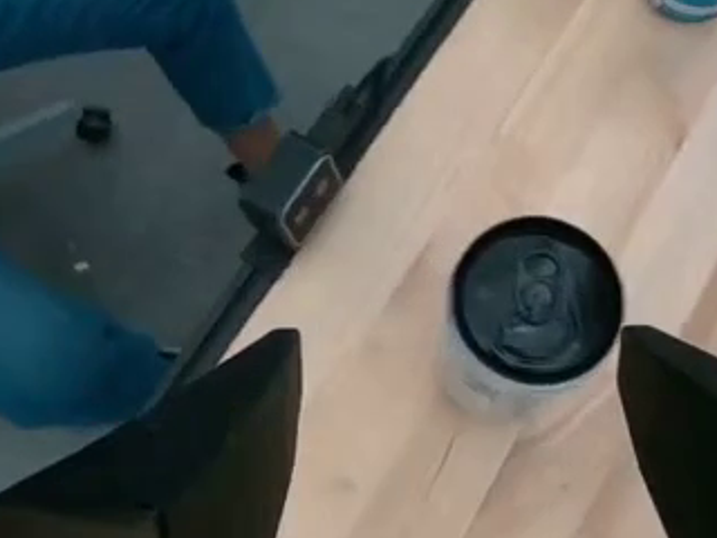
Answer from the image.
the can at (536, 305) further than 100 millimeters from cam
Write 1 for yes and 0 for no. 1
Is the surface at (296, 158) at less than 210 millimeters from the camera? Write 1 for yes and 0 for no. 0
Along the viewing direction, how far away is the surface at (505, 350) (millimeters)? ~224 millimeters
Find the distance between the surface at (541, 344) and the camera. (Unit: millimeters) ~224 millimeters
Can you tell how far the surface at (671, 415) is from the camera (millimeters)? ~90 millimeters
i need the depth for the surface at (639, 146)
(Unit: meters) ~0.403 meters
